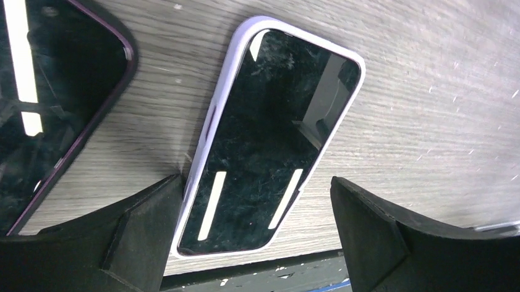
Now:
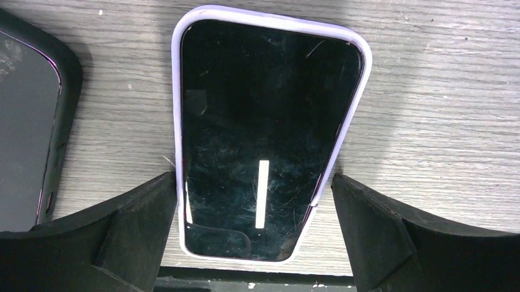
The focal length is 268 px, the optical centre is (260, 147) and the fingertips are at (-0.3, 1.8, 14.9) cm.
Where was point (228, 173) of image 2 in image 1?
[244, 165]
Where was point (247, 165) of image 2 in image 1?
[262, 157]
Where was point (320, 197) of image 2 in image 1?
[305, 185]
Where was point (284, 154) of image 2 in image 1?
[292, 146]
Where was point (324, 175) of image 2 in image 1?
[313, 165]
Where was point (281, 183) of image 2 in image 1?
[283, 172]
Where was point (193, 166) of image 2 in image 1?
[215, 159]
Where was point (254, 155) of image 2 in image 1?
[271, 147]
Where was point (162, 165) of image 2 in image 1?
[180, 163]
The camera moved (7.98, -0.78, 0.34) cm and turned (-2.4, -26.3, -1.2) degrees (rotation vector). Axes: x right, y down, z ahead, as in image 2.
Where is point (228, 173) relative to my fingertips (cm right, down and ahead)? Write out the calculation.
In image 1: (244, 165)
Lens distortion: small
Without the rotation = (244, 165) rotated by (2.4, 26.3, 1.2) degrees = (373, 156)
Shift in x = 373 - 228 = 145 px
Pixels from centre = 373 - 260 = 113 px
Depth = (focal length * move right - pixels from centre * move ahead) / shift = (268 * 7.98 - 113 * 0.34) / 145 = (2138.64 - 38.42) / 145 = 2100.22 / 145 = 14.5 cm
Right of the camera = (x - centre x) * depth / focal length = (228 - 260) * 14.5 / 268 = -1.7 cm
Down from the camera = (y - centre y) * depth / focal length = (173 - 147) * 14.5 / 268 = 1.4 cm
Offset = (right, down, depth) - fingertips = (-1.7, 1.4, 14.5) - (-0.3, 1.8, 14.9) = (-1.4, -0.4, -0.4) cm
If I closed now, would that point be between the fingertips? yes
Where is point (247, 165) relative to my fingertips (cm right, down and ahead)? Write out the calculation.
In image 1: (262, 157)
Lens distortion: small
Without the rotation = (262, 157) rotated by (2.4, 26.3, 1.2) degrees = (395, 148)
Shift in x = 395 - 247 = 148 px
Pixels from centre = 395 - 260 = 135 px
Depth = (focal length * move right - pixels from centre * move ahead) / shift = (268 * 7.98 - 135 * 0.34) / 148 = (2138.64 - 45.9) / 148 = 2092.74 / 148 = 14.1 cm
Right of the camera = (x - centre x) * depth / focal length = (247 - 260) * 14.1 / 268 = -0.7 cm
Down from the camera = (y - centre y) * depth / focal length = (165 - 147) * 14.1 / 268 = 0.9 cm
Offset = (right, down, depth) - fingertips = (-0.7, 0.9, 14.1) - (-0.3, 1.8, 14.9) = (-0.4, -0.9, -0.8) cm
If I closed now, would that point be between the fingertips? maybe
